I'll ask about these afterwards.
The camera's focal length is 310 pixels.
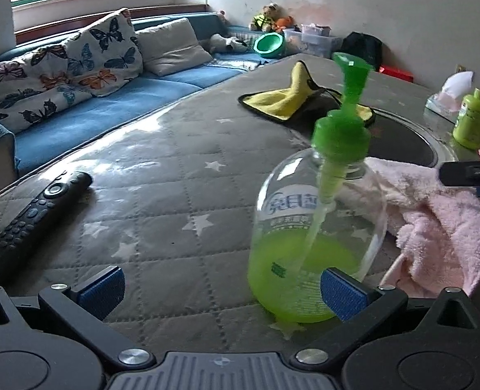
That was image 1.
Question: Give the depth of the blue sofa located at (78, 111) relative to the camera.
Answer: 1.245 metres

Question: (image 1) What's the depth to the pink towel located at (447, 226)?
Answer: 0.190 metres

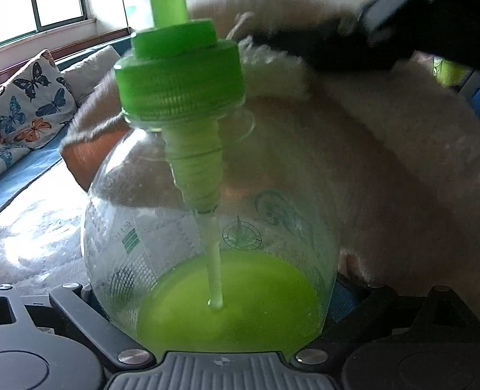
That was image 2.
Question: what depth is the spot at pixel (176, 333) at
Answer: 0.086 metres

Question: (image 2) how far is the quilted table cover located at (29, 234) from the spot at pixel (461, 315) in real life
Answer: 0.284 metres

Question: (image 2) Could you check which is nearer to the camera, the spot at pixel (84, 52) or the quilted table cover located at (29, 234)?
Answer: the quilted table cover located at (29, 234)

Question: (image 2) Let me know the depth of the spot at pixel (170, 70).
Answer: 0.063 metres

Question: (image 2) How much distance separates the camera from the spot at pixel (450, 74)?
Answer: 0.375 metres

